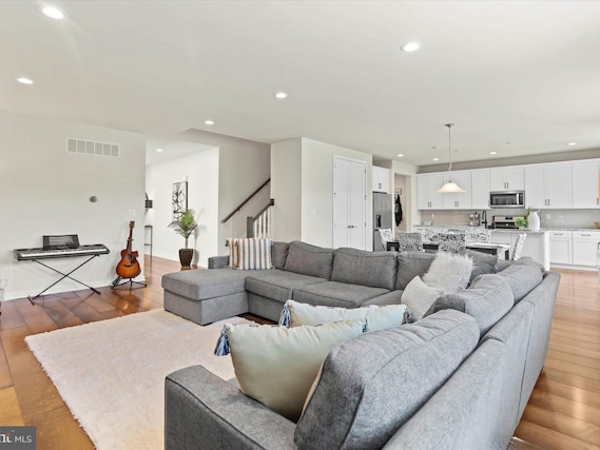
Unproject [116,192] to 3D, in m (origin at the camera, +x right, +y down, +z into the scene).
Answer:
(-2.94, -0.52, 5.34)

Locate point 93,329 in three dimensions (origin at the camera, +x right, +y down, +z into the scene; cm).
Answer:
(-204, 103, 328)

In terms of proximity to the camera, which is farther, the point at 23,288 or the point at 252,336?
the point at 23,288

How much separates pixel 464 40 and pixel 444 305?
2.29 meters

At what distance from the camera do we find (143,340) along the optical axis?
9.81 ft

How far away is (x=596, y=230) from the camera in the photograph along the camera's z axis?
6625mm

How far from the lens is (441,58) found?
2.92 m

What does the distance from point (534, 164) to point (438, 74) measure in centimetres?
564

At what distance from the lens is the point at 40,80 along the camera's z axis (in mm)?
3388

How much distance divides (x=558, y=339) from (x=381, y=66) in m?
3.03

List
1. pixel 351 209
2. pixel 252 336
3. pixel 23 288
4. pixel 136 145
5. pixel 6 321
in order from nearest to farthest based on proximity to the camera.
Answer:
pixel 252 336, pixel 6 321, pixel 23 288, pixel 136 145, pixel 351 209

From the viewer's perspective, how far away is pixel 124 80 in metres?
3.39

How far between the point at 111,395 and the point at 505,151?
26.3ft

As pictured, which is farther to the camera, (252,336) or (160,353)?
(160,353)

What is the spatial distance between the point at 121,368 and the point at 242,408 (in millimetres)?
1956

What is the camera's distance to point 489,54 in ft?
9.34

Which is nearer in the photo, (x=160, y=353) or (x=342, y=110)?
(x=160, y=353)

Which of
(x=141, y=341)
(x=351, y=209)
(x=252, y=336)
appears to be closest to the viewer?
(x=252, y=336)

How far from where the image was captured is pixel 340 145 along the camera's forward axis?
6651mm

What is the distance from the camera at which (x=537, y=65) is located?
3.07 meters

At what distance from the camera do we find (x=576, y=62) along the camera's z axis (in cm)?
301

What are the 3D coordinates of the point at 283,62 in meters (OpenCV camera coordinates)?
(-0.15, -1.46, 3.00)

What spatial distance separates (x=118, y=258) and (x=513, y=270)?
5400 millimetres
